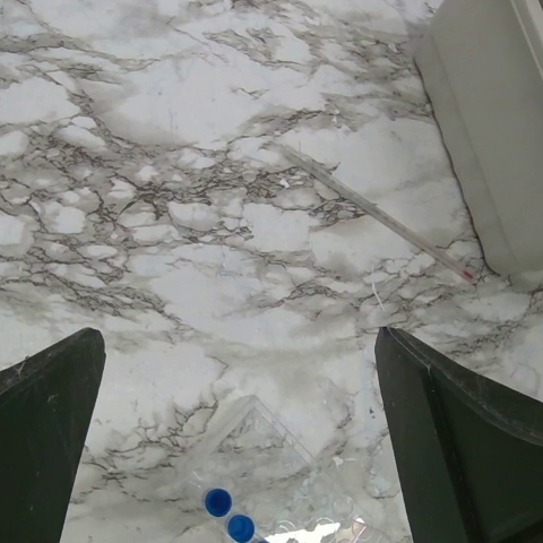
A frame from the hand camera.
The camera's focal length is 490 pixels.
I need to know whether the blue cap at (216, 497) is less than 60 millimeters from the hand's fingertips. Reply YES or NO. NO
